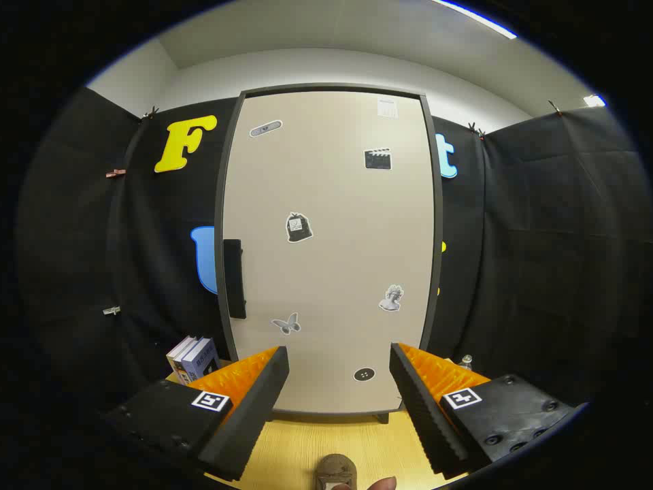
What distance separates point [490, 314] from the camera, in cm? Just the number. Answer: 77.7
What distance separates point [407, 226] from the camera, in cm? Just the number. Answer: 32.7
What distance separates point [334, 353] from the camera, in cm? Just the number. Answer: 34.4
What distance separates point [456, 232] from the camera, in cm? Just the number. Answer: 86.1
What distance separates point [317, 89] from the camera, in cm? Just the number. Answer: 31.7
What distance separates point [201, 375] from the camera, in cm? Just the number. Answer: 43.0
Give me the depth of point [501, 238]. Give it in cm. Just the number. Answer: 77.9
